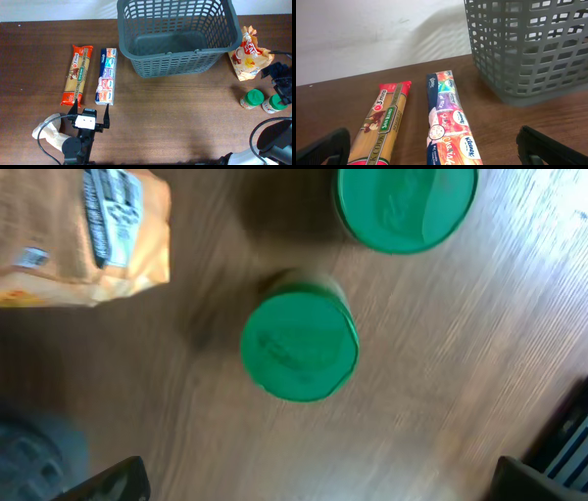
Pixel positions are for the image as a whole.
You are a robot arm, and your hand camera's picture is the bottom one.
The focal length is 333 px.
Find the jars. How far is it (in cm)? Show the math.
Position in the image: (299, 345)
Opposite edges: (260, 303), (342, 385)
Apparent size = sqrt((342 - 260)^2 + (385 - 303)^2) = 116 px
Physical size ≈ 6.4 cm
Depth = focal length * physical size / apparent size = 333 * 6.4 / 116 = 18.4 cm
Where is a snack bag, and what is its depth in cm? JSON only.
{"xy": [88, 230], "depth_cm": 16.5}
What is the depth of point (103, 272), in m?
0.182
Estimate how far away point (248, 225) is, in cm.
23.6
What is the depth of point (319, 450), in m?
0.312
